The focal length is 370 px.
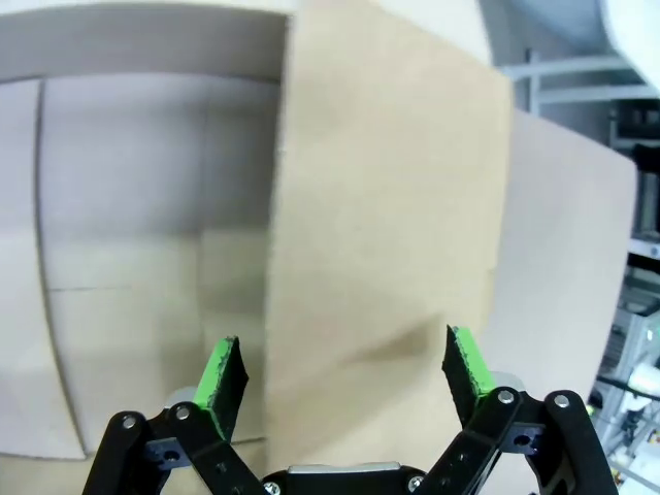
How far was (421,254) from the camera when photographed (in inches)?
5.34

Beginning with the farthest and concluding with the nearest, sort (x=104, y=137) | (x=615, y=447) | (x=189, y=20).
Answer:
(x=615, y=447)
(x=104, y=137)
(x=189, y=20)

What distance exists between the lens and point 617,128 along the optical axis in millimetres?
1729

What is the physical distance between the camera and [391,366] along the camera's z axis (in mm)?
146

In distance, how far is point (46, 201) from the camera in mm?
163

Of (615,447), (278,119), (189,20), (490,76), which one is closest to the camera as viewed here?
(189,20)

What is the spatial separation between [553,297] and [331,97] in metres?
0.381

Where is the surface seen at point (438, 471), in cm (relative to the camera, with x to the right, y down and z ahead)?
(2.5, 5.0, 7.3)

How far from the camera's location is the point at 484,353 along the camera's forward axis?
33.6 centimetres

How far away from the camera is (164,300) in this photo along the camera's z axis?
0.667 ft

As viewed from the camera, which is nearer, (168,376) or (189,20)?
(189,20)

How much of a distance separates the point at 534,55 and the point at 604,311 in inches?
54.96

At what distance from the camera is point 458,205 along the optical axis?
0.459 ft

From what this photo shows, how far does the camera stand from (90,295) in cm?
18.4

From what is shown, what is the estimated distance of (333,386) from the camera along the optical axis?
0.438 ft

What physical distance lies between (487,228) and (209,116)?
15.7cm

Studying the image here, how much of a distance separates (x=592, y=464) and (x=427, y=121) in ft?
0.380

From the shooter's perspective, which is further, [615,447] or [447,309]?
[615,447]

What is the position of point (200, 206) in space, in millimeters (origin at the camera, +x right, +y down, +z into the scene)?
(-74, -27, 202)

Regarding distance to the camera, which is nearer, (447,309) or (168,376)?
(447,309)

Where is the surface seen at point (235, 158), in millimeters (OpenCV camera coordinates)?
(-54, -55, 204)

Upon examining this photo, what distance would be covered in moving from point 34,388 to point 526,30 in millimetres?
1870

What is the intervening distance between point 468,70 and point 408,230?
66mm
